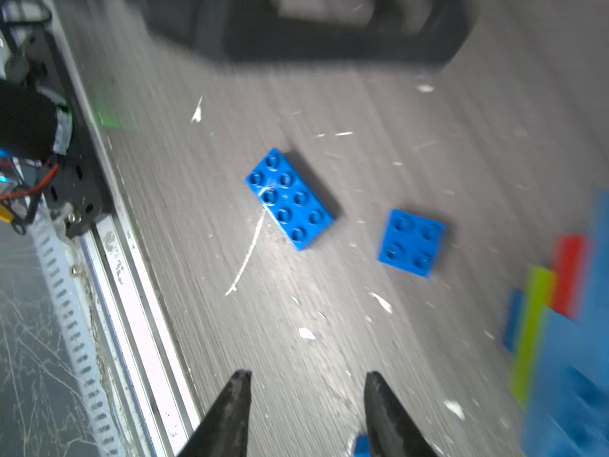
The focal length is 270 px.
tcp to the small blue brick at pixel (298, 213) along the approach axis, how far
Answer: 103 mm.
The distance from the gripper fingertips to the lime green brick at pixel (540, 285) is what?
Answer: 117 mm.
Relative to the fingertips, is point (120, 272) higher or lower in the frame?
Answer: Higher.
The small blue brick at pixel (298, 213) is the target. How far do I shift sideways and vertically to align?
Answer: Left by 16 mm, up by 17 mm.
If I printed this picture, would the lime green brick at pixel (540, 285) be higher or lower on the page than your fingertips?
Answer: Higher.
